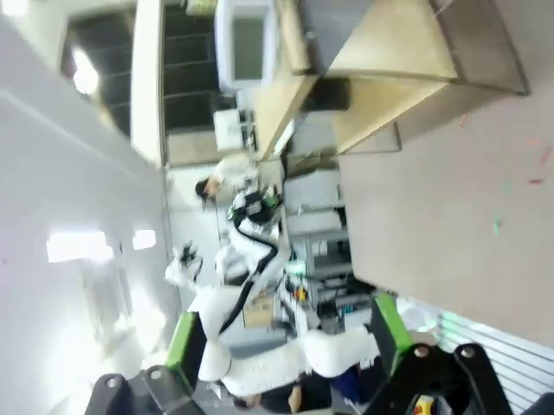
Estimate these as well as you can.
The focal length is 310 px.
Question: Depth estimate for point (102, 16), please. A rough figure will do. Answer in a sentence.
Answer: Point (102, 16) sits 462 cm from the camera.

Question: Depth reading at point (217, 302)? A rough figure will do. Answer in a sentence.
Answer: The depth of point (217, 302) is 86 cm.

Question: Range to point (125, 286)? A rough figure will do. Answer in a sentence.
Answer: The camera depth at point (125, 286) is 318 cm.

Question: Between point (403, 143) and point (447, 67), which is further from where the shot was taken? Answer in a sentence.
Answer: Of point (447, 67) and point (403, 143), the one with the larger depth is point (403, 143).

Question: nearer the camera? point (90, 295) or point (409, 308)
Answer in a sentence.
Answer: In the depth comparison of point (90, 295) and point (409, 308), the closer one is point (409, 308).

